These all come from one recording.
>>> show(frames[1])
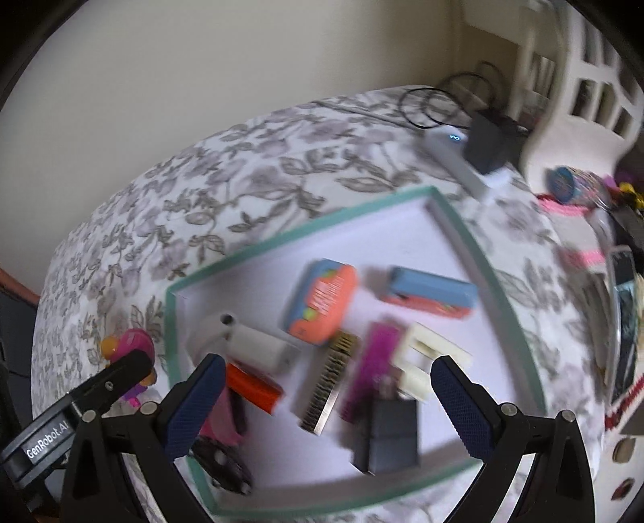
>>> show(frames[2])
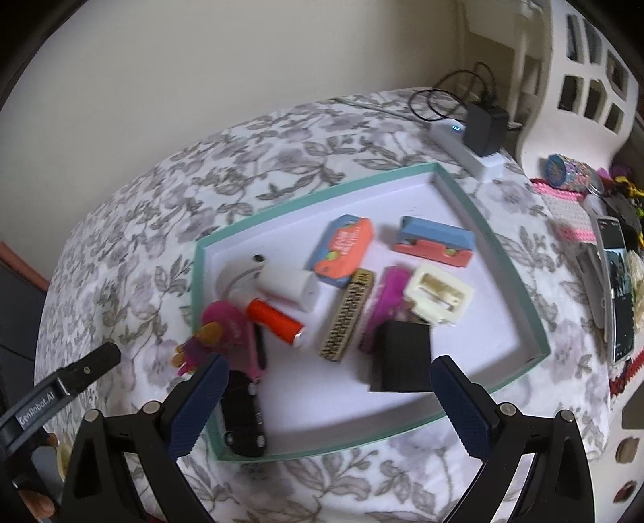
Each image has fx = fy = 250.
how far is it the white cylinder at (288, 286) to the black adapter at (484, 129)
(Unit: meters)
0.278 meters.
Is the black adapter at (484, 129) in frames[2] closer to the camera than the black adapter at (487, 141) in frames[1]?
Nope.
